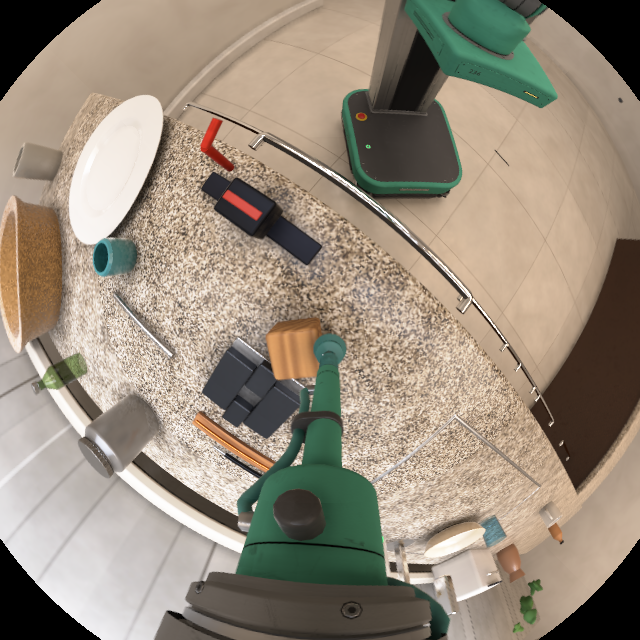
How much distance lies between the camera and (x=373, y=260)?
263mm

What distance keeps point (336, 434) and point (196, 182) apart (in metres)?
0.33

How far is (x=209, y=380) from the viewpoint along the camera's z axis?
289 millimetres

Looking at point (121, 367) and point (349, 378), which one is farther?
point (121, 367)

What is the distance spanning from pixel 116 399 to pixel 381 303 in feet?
1.85

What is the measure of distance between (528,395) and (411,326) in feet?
6.26

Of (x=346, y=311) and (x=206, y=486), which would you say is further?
(x=206, y=486)

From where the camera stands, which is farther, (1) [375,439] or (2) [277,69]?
(2) [277,69]

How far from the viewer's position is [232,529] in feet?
1.30

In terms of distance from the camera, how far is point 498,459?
0.33 metres

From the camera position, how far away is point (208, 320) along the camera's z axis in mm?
294

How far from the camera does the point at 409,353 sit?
11.30 inches

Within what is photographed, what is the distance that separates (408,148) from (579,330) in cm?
204.3

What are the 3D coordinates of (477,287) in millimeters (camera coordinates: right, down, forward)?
(895, -185, 1110)

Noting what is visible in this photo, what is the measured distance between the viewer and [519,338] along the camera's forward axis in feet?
3.80

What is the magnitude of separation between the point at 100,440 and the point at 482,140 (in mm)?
1979

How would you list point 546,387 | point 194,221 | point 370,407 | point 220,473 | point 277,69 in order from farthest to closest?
point 546,387, point 277,69, point 220,473, point 370,407, point 194,221

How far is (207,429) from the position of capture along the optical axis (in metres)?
0.33

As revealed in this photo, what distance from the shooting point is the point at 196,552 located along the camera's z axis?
311 mm

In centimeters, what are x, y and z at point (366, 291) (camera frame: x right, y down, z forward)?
(5.5, -3.4, 27.2)

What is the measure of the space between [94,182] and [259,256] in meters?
0.41

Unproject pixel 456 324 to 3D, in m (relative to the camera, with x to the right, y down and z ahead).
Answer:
(0.182, 0.006, 0.275)

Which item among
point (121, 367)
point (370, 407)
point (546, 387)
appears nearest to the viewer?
point (370, 407)
